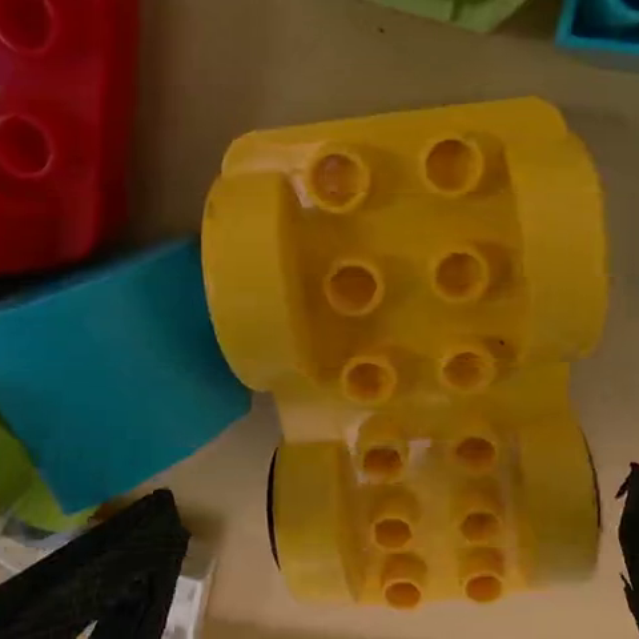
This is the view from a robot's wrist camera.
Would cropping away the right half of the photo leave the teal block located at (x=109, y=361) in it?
yes
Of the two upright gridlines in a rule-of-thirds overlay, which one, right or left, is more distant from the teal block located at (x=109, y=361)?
right
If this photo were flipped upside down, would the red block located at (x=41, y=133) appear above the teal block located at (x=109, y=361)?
no
